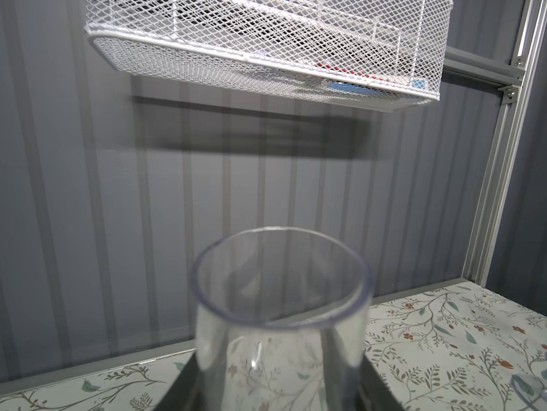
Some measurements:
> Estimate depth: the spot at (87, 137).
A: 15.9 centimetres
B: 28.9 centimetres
B: 28.9 centimetres
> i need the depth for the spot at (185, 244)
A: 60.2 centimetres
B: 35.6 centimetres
B: 35.6 centimetres
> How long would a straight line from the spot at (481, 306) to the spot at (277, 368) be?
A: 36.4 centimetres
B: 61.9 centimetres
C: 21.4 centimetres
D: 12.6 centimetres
B: 61.9 centimetres
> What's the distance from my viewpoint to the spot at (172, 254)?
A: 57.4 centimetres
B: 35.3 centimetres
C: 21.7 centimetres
B: 35.3 centimetres
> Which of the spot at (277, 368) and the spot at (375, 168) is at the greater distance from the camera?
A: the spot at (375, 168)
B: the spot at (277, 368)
A: the spot at (375, 168)
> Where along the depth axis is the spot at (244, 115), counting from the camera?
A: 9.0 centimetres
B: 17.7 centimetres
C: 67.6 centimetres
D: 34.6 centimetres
D: 34.6 centimetres
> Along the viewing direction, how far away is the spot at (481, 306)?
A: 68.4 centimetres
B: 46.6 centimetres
B: 46.6 centimetres
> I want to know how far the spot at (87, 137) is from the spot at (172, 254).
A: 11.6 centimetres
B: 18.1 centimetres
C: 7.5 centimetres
B: 18.1 centimetres
